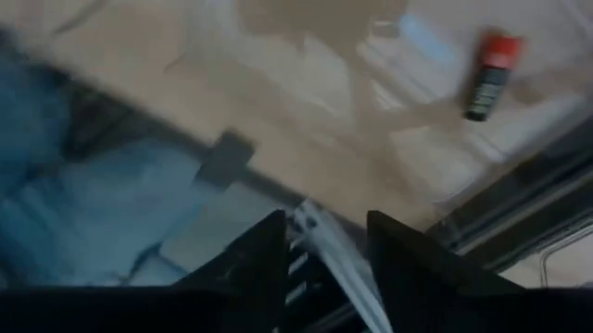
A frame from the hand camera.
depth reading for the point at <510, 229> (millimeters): 234
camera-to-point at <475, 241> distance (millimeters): 247
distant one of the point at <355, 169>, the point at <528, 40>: point at <355, 169>
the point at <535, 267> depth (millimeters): 248
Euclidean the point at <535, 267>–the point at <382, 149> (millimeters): 172
